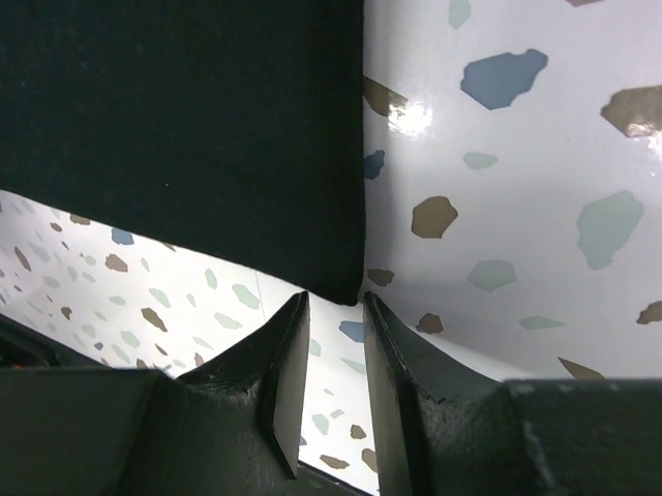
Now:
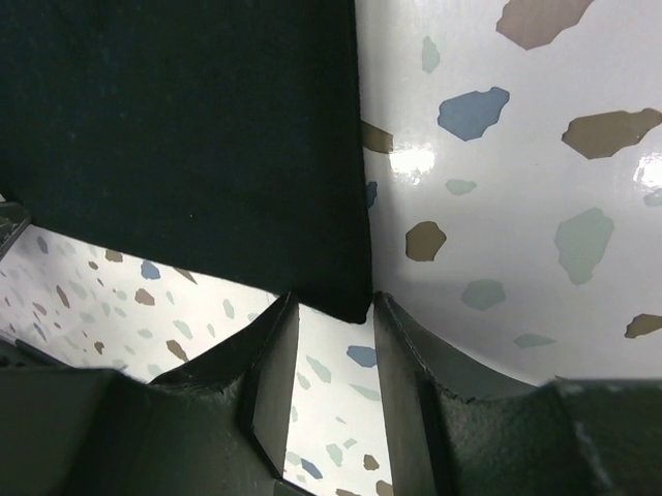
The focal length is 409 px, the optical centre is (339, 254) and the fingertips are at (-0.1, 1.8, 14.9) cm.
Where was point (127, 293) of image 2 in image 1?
[96, 258]
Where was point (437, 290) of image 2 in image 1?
[441, 269]
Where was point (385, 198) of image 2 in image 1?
[392, 169]
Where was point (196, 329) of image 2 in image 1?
[174, 298]
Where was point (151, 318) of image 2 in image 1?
[124, 285]
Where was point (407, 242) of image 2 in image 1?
[413, 217]
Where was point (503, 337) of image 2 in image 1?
[507, 318]
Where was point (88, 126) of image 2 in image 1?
[41, 70]
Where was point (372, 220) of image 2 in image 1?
[372, 197]
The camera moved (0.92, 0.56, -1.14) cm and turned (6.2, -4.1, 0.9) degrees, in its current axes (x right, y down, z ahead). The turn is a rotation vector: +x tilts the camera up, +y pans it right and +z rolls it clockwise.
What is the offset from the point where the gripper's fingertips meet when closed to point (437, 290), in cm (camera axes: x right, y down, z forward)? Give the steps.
Match in image 1: (441, 269)
Lens distortion: small
Without the rotation = (441, 269) rotated by (-6.2, 4.1, -0.9) degrees = (474, 313)
Disparity in x = 474 - 437 = 37 px
Pixels from centre = 474 - 339 = 135 px
Depth = (focal length · move right - pixels from centre · move ahead) / disparity = (409 · 0.92 - 135 · (-1.14)) / 37 = (376.28 - (-153.9)) / 37 = 530.18 / 37 = 14.3 cm
Right of the camera = (x - centre x) · depth / focal length = (437 - 339) · 14.3 / 409 = 3.4 cm
Down from the camera = (y - centre y) · depth / focal length = (290 - 254) · 14.3 / 409 = 1.3 cm
From the fingertips = (right, down, depth) - fingertips = (3.4, 1.3, 14.3) - (-0.1, 1.8, 14.9) = (3.5, -0.5, -0.6) cm
Between the fingers? maybe
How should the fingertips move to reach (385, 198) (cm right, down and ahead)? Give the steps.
Match in image 1: (392, 169)
Lens distortion: small
Without the rotation = (392, 169) rotated by (-6.2, 4.1, -0.9) degrees = (420, 213)
Disparity in x = 420 - 385 = 35 px
Pixels from centre = 420 - 339 = 81 px
Depth = (focal length · move right - pixels from centre · move ahead) / disparity = (409 · 0.92 - 81 · (-1.14)) / 35 = (376.28 - (-92.34)) / 35 = 468.62 / 35 = 13.4 cm
Right of the camera = (x - centre x) · depth / focal length = (385 - 339) · 13.4 / 409 = 1.5 cm
Down from the camera = (y - centre y) · depth / focal length = (198 - 254) · 13.4 / 409 = -1.8 cm
From the fingertips = (right, down, depth) - fingertips = (1.5, -1.8, 13.4) - (-0.1, 1.8, 14.9) = (1.6, -3.6, -1.5) cm
Between the fingers? no
